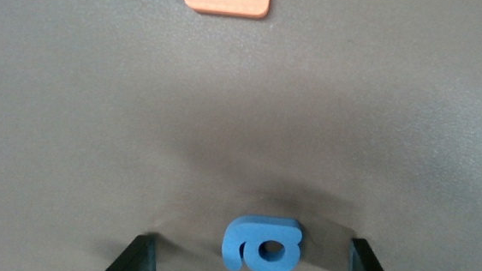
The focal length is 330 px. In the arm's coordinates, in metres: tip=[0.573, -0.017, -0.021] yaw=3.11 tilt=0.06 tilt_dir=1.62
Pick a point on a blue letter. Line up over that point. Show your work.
Blue letter: pixel (248, 233)
Spot straight below the gripper: (252, 253)
Error right in the image ≈ 0.000 m
Error up in the image ≈ 0.021 m
Image right, in the arm's axes = (cos(yaw), sin(yaw)) = (cos(3.11), sin(3.11)) = (-1.000, 0.032)
Image up, in the arm's axes = (-sin(yaw), cos(yaw)) = (-0.032, -1.000)
Move = error right × image right + error up × image up = 0.000 × (-1.000, 0.032) + 0.021 × (-0.032, -1.000) = (-0.001, -0.021) m
Goal = tip + move = (0.573, -0.017) + (-0.001, -0.021) = (0.572, -0.038) m
Distance to move = √((-0.001)² + (-0.021)²) = 0.021 m
Already lined up (within 0.02 m)? 0.021 ≥ 0.02, so no
